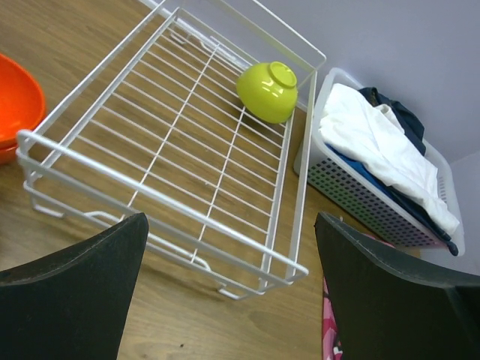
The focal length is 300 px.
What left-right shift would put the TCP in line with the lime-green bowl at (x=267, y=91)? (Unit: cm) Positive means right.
+4.8
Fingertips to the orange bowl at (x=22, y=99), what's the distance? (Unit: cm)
28.2
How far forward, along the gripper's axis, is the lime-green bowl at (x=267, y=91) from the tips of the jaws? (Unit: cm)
32.0
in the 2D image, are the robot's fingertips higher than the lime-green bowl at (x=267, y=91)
no
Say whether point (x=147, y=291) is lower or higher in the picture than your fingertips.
lower
